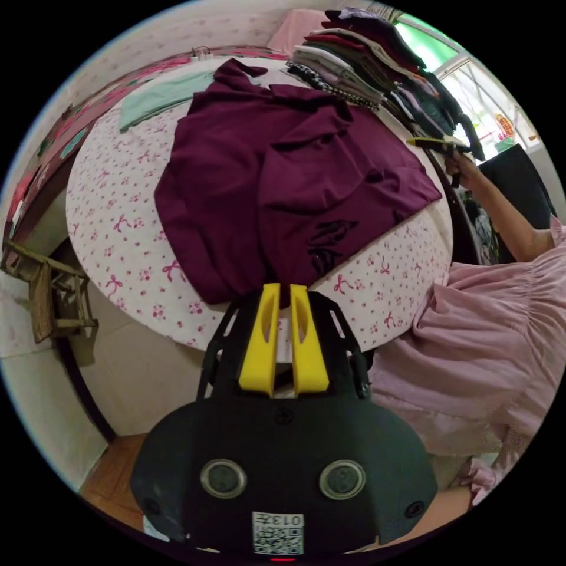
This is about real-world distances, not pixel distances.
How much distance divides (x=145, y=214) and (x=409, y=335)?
1.453ft

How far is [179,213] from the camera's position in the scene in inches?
5.52

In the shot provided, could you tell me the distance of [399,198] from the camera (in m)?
0.247

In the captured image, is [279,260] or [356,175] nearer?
[279,260]

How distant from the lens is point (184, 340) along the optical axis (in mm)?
151

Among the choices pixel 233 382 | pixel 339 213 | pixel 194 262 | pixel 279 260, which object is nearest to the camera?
pixel 233 382

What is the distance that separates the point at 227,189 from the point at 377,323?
269 millimetres

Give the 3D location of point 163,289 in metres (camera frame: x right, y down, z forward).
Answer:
(-0.131, 0.003, 0.150)

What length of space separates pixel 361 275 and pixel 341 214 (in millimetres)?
87

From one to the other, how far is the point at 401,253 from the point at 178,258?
0.336m

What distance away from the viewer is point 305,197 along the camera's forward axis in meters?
0.179

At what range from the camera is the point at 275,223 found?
6.85 inches

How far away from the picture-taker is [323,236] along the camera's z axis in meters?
0.188

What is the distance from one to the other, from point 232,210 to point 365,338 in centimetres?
23.7

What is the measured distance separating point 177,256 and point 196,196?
74mm

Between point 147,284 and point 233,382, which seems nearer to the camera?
point 233,382

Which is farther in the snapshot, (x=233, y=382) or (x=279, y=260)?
(x=279, y=260)

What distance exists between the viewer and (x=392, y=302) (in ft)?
0.766

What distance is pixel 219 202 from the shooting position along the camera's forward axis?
16.2cm

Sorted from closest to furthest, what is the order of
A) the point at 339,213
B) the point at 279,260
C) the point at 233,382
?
the point at 233,382
the point at 279,260
the point at 339,213

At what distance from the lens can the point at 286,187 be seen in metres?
0.179

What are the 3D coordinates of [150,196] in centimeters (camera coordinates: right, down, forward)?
(-17.3, -11.6, 15.2)

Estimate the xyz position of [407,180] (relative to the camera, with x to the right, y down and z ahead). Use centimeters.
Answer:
(28.2, -24.3, 27.2)
